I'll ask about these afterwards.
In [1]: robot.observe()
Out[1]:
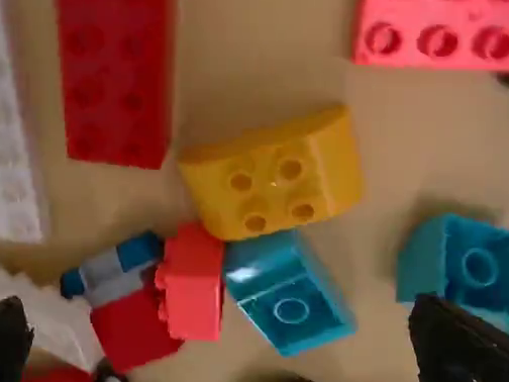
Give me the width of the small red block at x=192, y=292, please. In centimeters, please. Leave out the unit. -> 2.6
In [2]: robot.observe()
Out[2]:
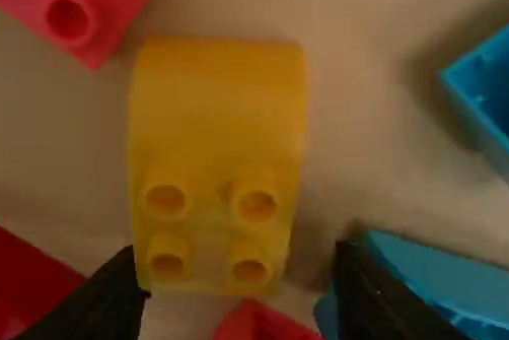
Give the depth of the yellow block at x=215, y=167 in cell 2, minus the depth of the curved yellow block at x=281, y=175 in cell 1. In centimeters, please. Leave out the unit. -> -6.1
